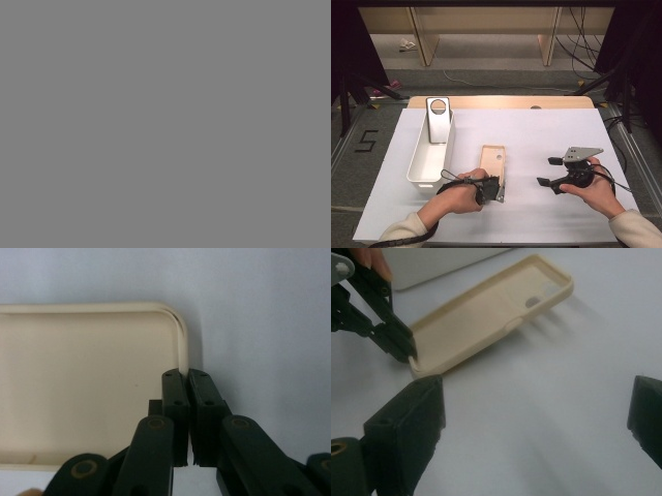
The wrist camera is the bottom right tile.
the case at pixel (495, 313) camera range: 255 mm
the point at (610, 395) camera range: 197 mm
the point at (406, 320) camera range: 298 mm
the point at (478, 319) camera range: 258 mm
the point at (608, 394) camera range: 198 mm
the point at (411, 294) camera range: 333 mm
